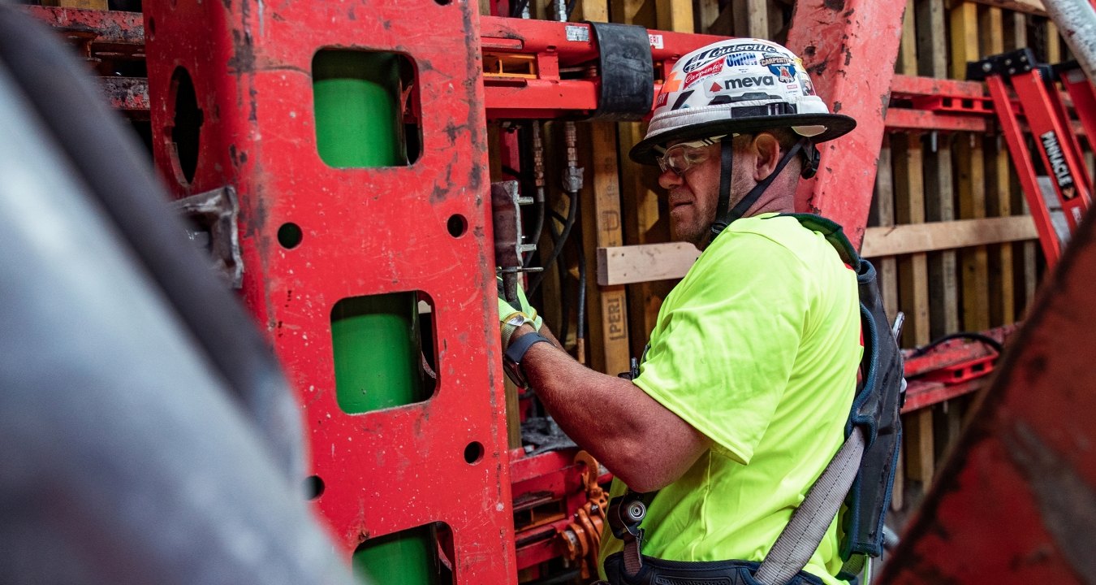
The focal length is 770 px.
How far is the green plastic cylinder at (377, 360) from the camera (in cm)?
116.5
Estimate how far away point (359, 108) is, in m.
1.130
